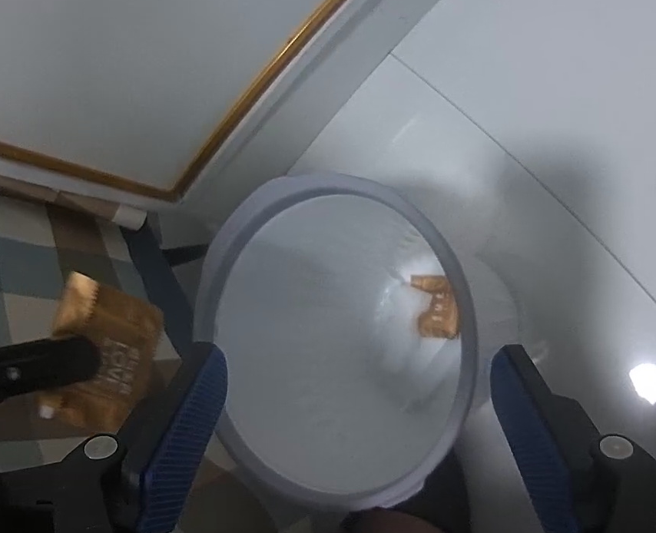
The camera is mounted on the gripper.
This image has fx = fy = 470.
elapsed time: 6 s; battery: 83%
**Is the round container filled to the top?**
No, it's mostly empty.

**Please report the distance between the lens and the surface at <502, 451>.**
Maybe 42.8 cm.

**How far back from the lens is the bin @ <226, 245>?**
32.4 cm, roughly.

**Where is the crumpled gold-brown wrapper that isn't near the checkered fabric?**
It is inside the round whitish bin.

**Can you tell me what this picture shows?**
A view from above of a round whitish bin with a crumpled gold-brown wrapper in it, standing on a pale tiled floor between two blue-padded gripper fingers, with another gold-brown packet at the left.

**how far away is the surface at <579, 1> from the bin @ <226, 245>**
It's about 44.2 cm.

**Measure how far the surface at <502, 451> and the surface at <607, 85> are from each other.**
Around 38.5 cm.

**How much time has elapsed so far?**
6 seconds have elapsed.

